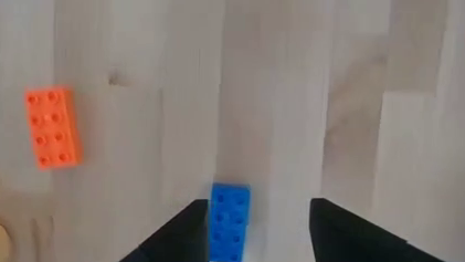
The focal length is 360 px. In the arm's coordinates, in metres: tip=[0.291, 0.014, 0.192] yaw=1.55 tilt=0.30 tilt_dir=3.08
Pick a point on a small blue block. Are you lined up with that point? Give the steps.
Small blue block: pixel (228, 222)
Spot straight below the gripper: (232, 165)
Offset right in the picture ≈ -0.004 m
Offset up in the picture ≈ -0.046 m
Picture right, in the arm's axes = (cos(yaw), sin(yaw)) = (cos(1.55), sin(1.55)) = (0.021, 1.000)
Picture up, in the arm's axes = (-sin(yaw), cos(yaw)) = (-1.000, 0.021)
Move = offset right × picture right + offset up × picture up = -0.004 × (0.021, 1.000) + (-0.046) × (-1.000, 0.021) = (0.046, -0.005) m
Goal = tip + move = (0.291, 0.014) + (0.046, -0.005) = (0.337, 0.009) m
Length of the move = √(0.046² + (-0.005)²) = 0.046 m
Lined up (within 0.02 m)? 0.046 ≥ 0.02, so no
